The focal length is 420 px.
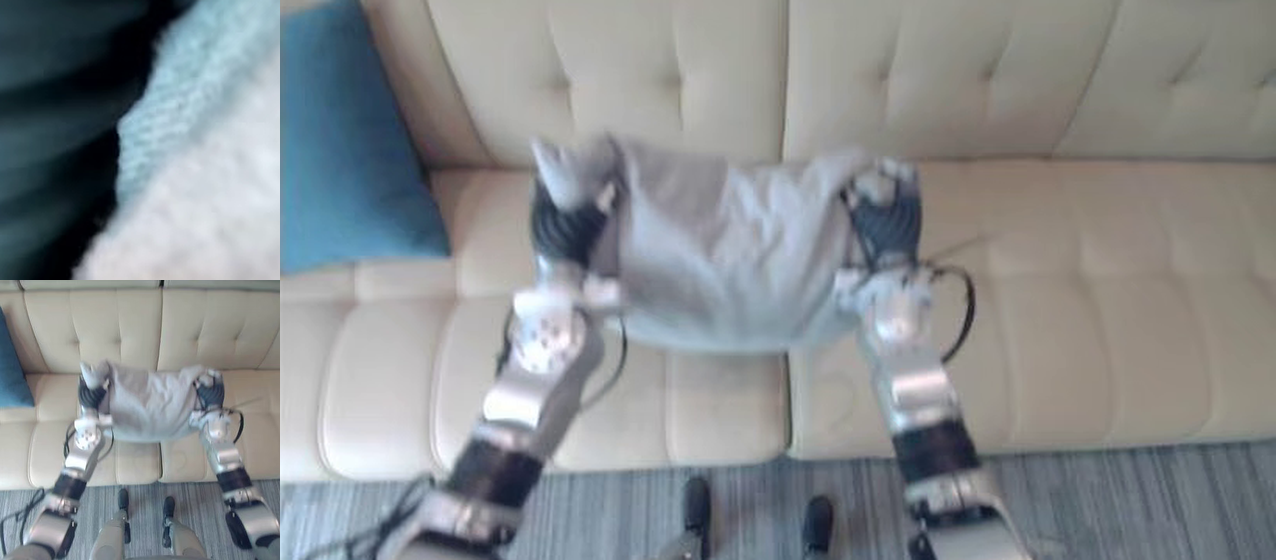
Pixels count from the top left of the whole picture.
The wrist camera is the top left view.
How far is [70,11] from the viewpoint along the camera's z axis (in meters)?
0.067

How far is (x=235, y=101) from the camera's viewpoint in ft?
0.203

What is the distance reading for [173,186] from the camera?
5.7 cm

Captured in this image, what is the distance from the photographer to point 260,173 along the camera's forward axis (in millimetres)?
51

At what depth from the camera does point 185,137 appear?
0.219 ft

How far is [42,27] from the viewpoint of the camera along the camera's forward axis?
0.067 metres

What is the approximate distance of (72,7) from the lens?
67mm

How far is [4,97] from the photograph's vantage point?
7.1cm

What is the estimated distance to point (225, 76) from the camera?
0.210 feet
